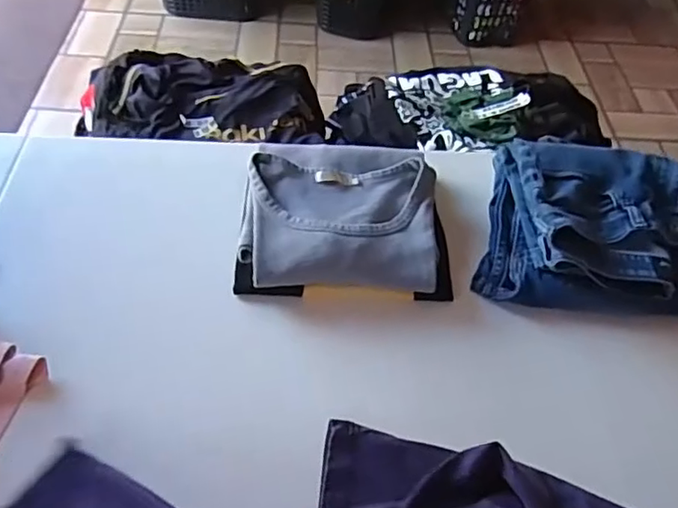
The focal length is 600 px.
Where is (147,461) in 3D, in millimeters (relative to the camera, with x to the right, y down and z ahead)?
(-182, 196, 582)

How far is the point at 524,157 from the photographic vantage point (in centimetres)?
76.9

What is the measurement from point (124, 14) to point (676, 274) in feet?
7.230

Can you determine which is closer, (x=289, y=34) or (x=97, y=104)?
(x=97, y=104)

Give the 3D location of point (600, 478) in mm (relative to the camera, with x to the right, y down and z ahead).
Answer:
(279, 238, 654)

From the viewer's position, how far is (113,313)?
682 mm

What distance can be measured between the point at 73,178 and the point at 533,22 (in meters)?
2.016

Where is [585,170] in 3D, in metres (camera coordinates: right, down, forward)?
(0.319, -0.108, 0.769)

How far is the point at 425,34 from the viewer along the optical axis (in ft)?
7.775

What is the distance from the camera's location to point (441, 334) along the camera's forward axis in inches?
27.92

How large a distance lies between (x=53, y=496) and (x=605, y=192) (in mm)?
687

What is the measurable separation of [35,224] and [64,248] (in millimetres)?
55

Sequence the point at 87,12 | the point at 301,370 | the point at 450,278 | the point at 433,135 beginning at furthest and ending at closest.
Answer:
the point at 87,12, the point at 433,135, the point at 450,278, the point at 301,370

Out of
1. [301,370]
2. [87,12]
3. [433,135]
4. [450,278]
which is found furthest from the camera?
[87,12]

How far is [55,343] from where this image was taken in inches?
25.42

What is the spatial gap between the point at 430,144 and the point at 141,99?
1.942ft

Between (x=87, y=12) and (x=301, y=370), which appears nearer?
(x=301, y=370)

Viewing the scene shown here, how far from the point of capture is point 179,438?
0.602 metres

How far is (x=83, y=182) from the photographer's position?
2.691ft

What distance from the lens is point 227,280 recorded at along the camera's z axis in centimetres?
71.8

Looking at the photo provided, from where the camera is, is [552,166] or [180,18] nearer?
[552,166]

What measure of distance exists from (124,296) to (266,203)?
197 millimetres

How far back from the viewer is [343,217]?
704mm
